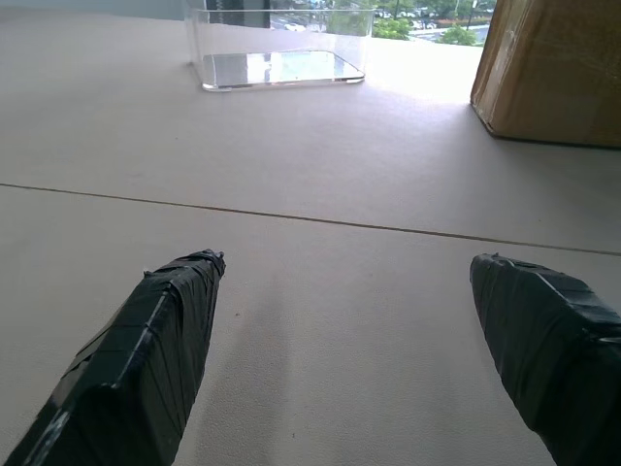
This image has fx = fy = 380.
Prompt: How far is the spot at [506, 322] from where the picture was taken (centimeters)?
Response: 8.3

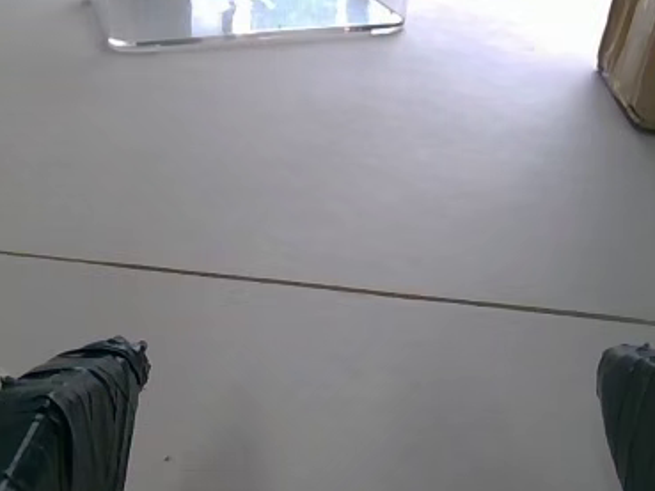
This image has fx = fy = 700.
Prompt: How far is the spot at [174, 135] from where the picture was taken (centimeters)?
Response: 26.1

